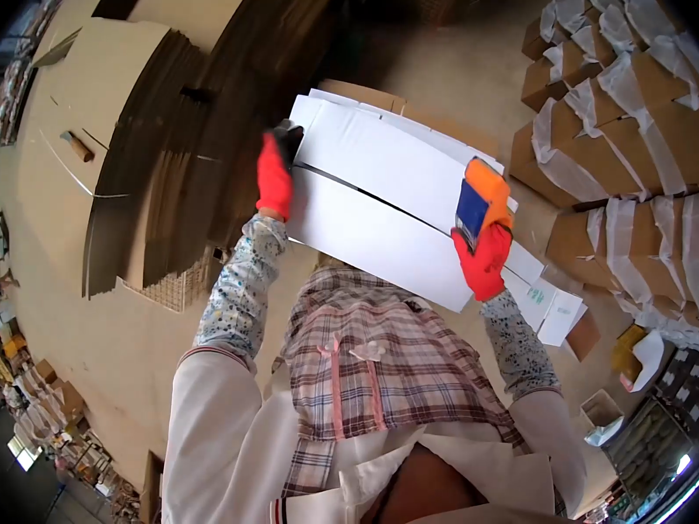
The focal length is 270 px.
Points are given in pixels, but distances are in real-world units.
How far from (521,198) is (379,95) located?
0.98m

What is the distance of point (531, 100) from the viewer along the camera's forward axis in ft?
3.15

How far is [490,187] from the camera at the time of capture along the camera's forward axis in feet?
1.02

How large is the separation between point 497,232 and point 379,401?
31.4 cm

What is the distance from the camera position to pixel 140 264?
1.798 feet

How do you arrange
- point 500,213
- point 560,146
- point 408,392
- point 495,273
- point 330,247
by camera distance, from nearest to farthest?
point 408,392
point 500,213
point 495,273
point 330,247
point 560,146

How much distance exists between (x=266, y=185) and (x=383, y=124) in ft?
0.72

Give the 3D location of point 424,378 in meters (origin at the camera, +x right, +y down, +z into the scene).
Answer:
(0.076, 0.119, 0.251)

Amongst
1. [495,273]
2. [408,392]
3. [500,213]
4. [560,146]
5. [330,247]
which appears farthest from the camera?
[560,146]

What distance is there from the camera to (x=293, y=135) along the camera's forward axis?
422mm

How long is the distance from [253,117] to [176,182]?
0.38 metres

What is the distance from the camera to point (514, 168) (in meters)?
1.15

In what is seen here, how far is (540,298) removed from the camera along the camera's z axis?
3.605ft

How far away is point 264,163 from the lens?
37.5 centimetres

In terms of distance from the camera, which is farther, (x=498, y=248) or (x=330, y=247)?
(x=330, y=247)

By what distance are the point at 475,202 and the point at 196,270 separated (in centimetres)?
128.1

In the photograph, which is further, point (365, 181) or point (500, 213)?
point (365, 181)

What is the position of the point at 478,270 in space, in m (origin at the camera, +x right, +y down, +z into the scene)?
(0.207, 0.012, 0.401)

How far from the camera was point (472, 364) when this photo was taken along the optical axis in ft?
1.03

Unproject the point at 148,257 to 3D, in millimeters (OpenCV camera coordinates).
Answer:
(-528, -14, 567)

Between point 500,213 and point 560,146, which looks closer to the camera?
point 500,213

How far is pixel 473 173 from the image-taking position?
331mm

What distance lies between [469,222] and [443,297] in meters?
0.17
